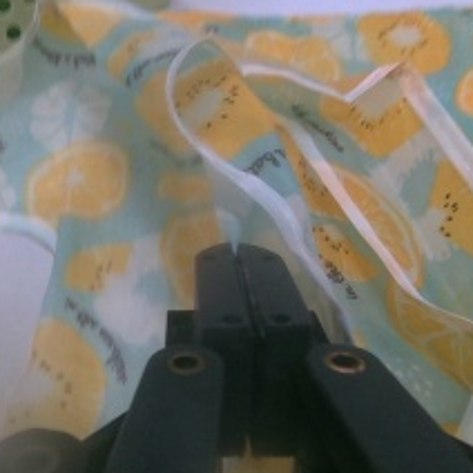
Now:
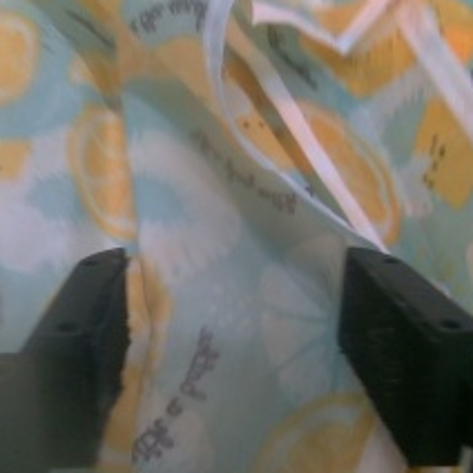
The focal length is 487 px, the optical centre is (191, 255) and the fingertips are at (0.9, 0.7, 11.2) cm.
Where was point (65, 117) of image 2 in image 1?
[155, 224]
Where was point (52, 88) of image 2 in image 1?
[143, 202]
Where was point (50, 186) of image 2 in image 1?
[150, 279]
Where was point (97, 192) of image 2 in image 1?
[184, 282]
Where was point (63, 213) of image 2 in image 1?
[161, 299]
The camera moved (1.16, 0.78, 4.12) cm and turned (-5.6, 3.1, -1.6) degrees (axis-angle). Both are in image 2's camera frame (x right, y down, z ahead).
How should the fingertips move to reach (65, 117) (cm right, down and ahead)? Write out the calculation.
Match in image 1: (155, 224)
Lens distortion: small
With the camera's turn undone = (155, 224) rotated by (5.6, -3.1, 1.6) degrees = (129, 174)
Shift in x = 129 - 65 = 64 px
Pixels from centre = 129 - 191 = -62 px
Depth = (focal length * move right - pixels from centre * move ahead) / shift = (487 * 1.16 - (-62) * 4.12) / 64 = (564.92 - (-255.44)) / 64 = 820.36 / 64 = 12.8 cm
Right of the camera = (x - centre x) * depth / focal length = (65 - 191) * 12.8 / 487 = -3.3 cm
Down from the camera = (y - centre y) * depth / focal length = (117 - 255) * 12.8 / 487 = -3.6 cm
From the fingertips = (right, down, depth) - fingertips = (-3.3, -3.6, 12.8) - (0.9, 0.7, 11.2) = (-4.2, -4.3, 1.6) cm
Would the fingertips close on that exact spot? no
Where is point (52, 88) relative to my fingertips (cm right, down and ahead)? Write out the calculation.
Match in image 1: (143, 202)
Lens distortion: small
With the camera's turn undone = (143, 202) rotated by (5.6, -3.1, 1.6) degrees = (117, 151)
Shift in x = 117 - 52 = 65 px
Pixels from centre = 117 - 191 = -74 px
Depth = (focal length * move right - pixels from centre * move ahead) / shift = (487 * 1.16 - (-74) * 4.12) / 65 = (564.92 - (-304.88)) / 65 = 869.8 / 65 = 13.4 cm
Right of the camera = (x - centre x) * depth / focal length = (52 - 191) * 13.4 / 487 = -3.8 cm
Down from the camera = (y - centre y) * depth / focal length = (88 - 255) * 13.4 / 487 = -4.6 cm
From the fingertips = (right, down, depth) - fingertips = (-3.8, -4.6, 13.4) - (0.9, 0.7, 11.2) = (-4.7, -5.3, 2.2) cm
Would the fingertips close on that exact spot? no
